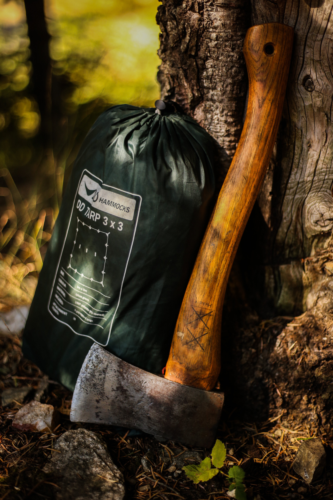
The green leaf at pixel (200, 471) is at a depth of 374 mm.
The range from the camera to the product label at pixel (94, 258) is 417 mm.
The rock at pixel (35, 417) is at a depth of 421 mm.
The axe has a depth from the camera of 406 mm.
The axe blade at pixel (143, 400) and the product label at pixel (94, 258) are 134 mm apart.
